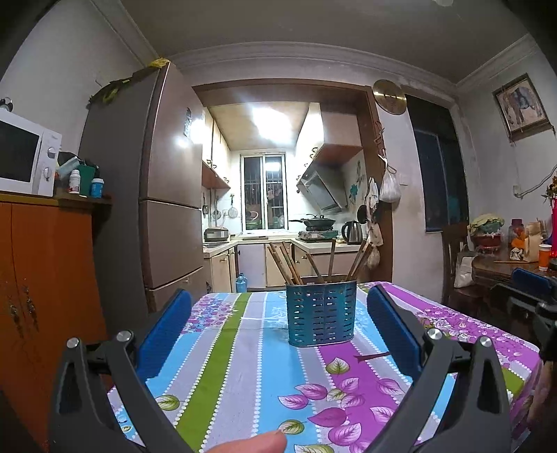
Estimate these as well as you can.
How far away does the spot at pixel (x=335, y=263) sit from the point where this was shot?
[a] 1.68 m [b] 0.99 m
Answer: [a] 1.68 m
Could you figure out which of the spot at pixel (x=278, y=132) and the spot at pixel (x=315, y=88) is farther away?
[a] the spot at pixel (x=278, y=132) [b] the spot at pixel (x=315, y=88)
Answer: [a] the spot at pixel (x=278, y=132)
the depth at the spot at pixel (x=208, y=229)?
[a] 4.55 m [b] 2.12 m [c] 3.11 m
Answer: [c] 3.11 m
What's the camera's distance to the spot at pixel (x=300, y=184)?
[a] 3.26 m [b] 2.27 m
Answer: [a] 3.26 m
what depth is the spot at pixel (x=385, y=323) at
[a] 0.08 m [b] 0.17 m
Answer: [a] 0.08 m
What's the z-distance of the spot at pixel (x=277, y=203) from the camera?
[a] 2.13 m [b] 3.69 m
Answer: [b] 3.69 m
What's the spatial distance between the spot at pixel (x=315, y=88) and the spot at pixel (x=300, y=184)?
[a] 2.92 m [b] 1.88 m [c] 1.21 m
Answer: [b] 1.88 m
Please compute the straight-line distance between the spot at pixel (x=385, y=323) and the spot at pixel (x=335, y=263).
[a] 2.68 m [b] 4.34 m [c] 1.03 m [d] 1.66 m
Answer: [d] 1.66 m
